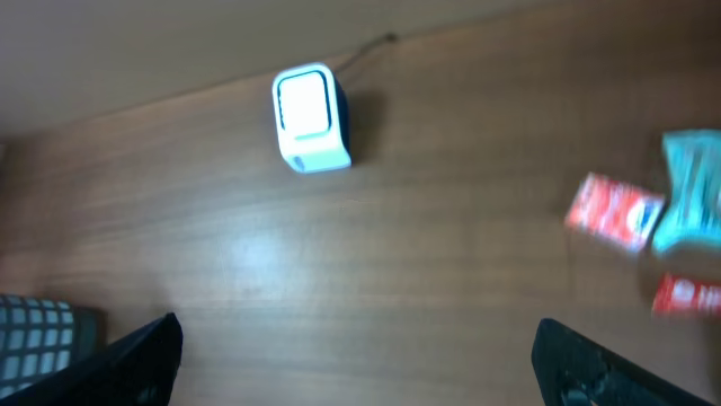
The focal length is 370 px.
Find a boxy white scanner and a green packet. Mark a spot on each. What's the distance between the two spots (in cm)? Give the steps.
Boxy white scanner: at (309, 97), depth ≈ 47.8 cm
Green packet: at (690, 224), depth ≈ 33.7 cm
Gap in the image plane ≈ 40.5 cm
Depth gap = 47.8 - 33.7 = 14.1 cm
Distance = sqrt(gap in the image plane^2 + depth gap^2) = sqrt(40.5^2 + 14.1^2) = 42.9 cm
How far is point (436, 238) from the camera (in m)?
0.454
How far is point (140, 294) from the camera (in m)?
0.587
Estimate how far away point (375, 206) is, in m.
0.492
